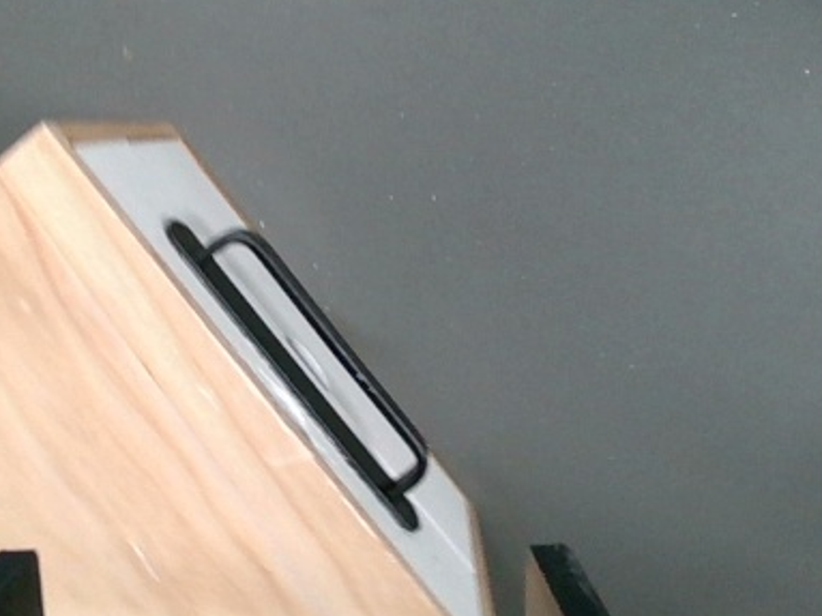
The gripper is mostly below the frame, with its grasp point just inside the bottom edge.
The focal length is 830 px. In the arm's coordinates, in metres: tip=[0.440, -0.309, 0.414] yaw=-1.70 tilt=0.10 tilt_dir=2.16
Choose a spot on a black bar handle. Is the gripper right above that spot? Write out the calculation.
Black bar handle: at (200, 256)
Where the gripper would land: (372, 281)
Error right in the image ≈ -0.079 m
Error up in the image ≈ 0.039 m
Image right, in the arm's axes = (cos(yaw), sin(yaw)) = (cos(-1.70), sin(-1.70)) = (-0.129, -0.992)
Image up, in the arm's axes = (-sin(yaw), cos(yaw)) = (0.992, -0.129)
Move = error right × image right + error up × image up = -0.079 × (-0.129, -0.992) + 0.039 × (0.992, -0.129) = (0.049, 0.073) m
Target = tip + move = (0.440, -0.309) + (0.049, 0.073) = (0.489, -0.236) m
Distance to move = √(0.049² + 0.073²) = 0.088 m
Lined up (within 0.02 m)? 0.088 ≥ 0.02, so no
